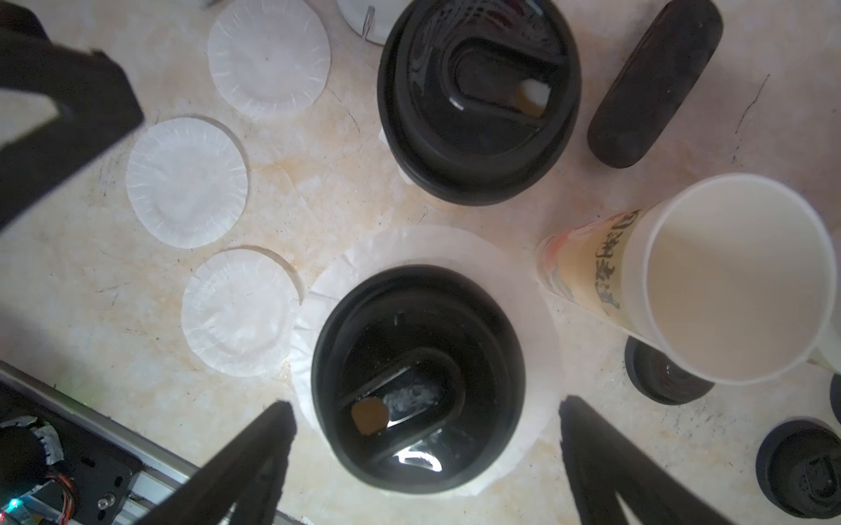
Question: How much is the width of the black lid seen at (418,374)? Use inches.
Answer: About 3.3 inches.

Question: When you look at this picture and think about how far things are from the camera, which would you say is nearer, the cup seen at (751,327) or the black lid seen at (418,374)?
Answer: The black lid.

